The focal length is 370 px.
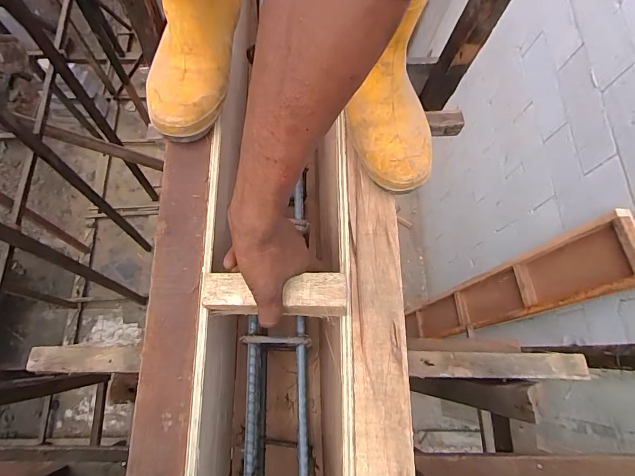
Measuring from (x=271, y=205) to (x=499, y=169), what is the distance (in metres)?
2.48

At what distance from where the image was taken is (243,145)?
0.28m

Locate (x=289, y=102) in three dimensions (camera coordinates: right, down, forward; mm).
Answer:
(-18, -85, 234)

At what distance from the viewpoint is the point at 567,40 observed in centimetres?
188.9

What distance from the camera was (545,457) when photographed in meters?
0.72

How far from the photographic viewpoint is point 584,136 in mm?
1807

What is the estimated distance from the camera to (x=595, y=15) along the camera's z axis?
1.73m

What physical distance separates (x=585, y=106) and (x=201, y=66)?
1961 mm

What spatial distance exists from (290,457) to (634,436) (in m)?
1.60

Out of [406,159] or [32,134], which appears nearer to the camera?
[406,159]

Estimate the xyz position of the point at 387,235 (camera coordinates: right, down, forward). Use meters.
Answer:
(0.081, -0.003, 0.456)

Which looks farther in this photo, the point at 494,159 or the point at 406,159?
the point at 494,159

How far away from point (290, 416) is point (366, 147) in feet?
1.51

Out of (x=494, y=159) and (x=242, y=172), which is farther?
(x=494, y=159)

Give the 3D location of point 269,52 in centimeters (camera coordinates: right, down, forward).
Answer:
(-3.0, -11.4, 22.8)

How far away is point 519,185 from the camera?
7.489 ft

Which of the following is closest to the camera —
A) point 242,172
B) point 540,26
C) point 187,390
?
point 242,172

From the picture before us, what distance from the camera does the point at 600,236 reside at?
163.7 centimetres

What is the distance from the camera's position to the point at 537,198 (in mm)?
2133

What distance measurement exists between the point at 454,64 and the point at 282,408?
0.79 m

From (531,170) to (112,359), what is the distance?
7.433ft

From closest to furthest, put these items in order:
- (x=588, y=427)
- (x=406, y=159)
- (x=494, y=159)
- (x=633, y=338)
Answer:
(x=406, y=159) → (x=633, y=338) → (x=588, y=427) → (x=494, y=159)

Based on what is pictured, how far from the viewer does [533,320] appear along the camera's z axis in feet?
6.52
